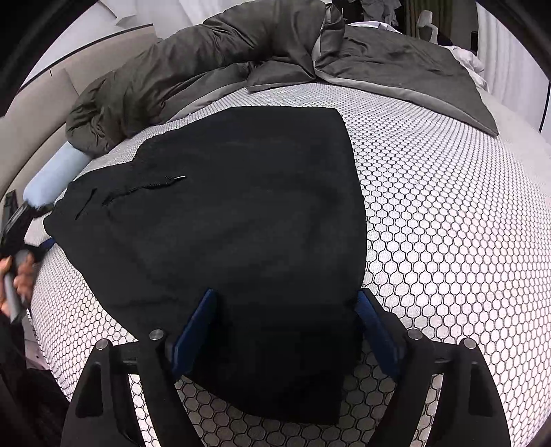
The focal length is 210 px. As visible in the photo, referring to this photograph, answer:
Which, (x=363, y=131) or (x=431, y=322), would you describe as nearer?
(x=431, y=322)

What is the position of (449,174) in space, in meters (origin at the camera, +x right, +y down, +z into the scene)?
(0.184, -0.066, 0.171)

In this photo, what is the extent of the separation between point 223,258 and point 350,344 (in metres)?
0.12

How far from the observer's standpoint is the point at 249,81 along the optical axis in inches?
17.20

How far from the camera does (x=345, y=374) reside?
10.9 cm

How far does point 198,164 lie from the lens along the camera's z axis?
0.24m

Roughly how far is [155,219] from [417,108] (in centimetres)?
43.8

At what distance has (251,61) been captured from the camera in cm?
44.1

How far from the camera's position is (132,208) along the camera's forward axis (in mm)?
216

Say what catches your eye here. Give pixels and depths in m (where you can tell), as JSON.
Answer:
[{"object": "black pants", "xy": [241, 213], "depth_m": 0.188}, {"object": "rumpled grey duvet", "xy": [207, 69], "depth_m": 0.421}, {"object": "light blue bolster", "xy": [52, 175]}]

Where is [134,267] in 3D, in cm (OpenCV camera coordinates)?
(-14.8, 3.4, 17.1)

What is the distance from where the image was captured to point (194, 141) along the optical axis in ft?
0.87

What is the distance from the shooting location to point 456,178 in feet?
0.54

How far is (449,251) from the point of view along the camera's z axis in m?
0.13

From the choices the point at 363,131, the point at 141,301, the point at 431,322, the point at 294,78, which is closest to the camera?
the point at 431,322

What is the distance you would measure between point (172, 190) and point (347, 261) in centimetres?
20.5

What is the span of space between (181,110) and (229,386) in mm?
593

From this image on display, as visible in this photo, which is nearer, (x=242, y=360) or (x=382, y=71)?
(x=242, y=360)
